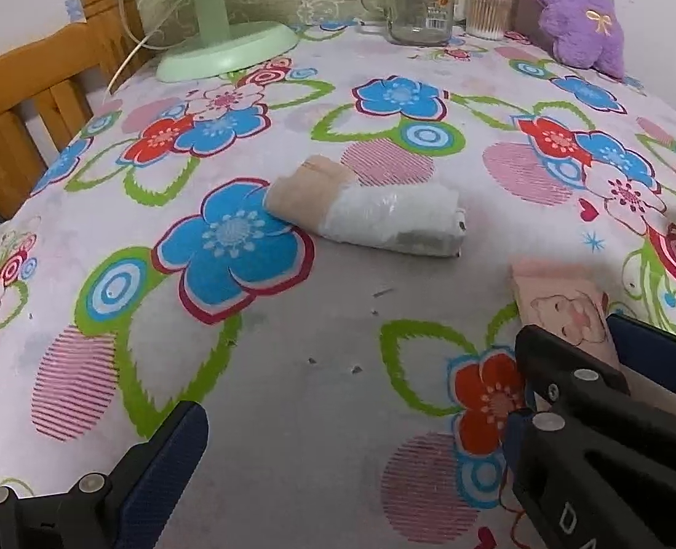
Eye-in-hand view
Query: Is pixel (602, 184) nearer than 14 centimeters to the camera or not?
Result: No.
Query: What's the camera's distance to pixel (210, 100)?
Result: 29.4 centimeters.
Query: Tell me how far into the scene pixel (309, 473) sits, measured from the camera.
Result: 11.0 centimeters.
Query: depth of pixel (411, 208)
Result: 15.5 centimeters.
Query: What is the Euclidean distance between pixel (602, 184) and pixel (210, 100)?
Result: 31.2 centimeters.
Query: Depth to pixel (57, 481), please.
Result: 10.4 centimeters.
